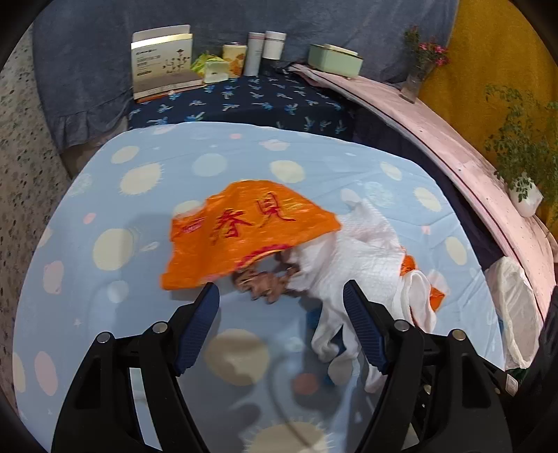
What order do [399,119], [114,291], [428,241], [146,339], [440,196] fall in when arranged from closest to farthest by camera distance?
[146,339], [114,291], [428,241], [440,196], [399,119]

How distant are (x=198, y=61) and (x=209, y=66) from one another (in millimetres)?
81

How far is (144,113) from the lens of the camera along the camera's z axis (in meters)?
0.39

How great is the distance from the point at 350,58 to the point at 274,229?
2.763 feet

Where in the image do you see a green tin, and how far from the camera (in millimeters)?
(334, 59), 605 millimeters

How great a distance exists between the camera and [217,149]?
0.931 ft

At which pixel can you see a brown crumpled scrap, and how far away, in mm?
(264, 282), 161 mm

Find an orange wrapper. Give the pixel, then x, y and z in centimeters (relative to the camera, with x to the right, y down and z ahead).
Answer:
(244, 237), at (-2.5, 0.8, 14.8)

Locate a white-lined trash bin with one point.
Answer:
(515, 306)

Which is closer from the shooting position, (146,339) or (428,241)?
(146,339)

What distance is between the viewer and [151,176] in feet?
0.78

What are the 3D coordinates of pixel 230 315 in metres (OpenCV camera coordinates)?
(-0.039, 0.071, 0.156)

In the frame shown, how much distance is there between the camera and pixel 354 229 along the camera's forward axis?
0.20 metres

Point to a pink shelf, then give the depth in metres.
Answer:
(453, 139), 0.573 metres

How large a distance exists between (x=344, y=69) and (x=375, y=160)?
23.28 inches

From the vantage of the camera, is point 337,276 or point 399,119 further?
point 399,119

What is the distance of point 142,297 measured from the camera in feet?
0.49

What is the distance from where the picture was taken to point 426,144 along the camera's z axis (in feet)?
1.39

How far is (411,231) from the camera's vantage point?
0.825 ft

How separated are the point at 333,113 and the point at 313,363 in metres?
0.69

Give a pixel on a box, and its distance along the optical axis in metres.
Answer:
(164, 59), 0.462 metres

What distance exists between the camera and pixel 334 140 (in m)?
0.36

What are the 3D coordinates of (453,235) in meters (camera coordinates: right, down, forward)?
(0.287, 0.015, 0.268)
